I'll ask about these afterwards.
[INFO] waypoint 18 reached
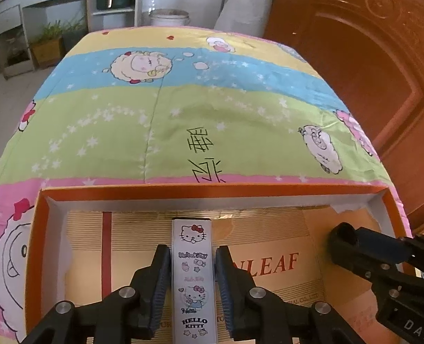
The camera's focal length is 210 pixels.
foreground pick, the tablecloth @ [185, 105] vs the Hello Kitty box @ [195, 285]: The Hello Kitty box.
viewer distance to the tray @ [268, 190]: 5.4 inches.
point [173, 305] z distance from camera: 3.8 inches.
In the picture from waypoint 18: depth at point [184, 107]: 8.4 inches.
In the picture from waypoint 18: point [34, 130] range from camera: 6.5 inches.
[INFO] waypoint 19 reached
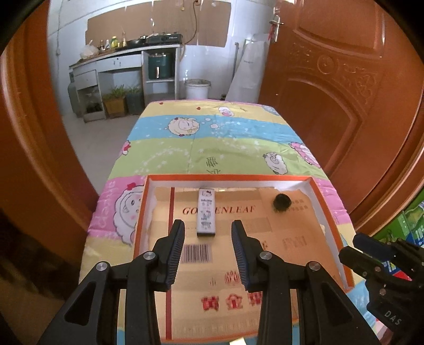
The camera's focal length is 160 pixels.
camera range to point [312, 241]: 8.5 inches.
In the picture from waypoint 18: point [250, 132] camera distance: 8.2 inches.
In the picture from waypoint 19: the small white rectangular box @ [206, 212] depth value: 9.1 inches.
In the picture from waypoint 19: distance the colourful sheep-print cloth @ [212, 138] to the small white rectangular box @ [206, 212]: 8.5 inches.
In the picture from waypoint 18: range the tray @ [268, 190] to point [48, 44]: 68.1 inches.
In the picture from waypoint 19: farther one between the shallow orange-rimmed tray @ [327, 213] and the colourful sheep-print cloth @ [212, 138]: The colourful sheep-print cloth.
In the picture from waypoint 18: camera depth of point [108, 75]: 9.3 inches.
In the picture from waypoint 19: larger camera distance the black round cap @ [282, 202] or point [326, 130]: Point [326, 130].
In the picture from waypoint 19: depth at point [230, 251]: 8.1 inches.
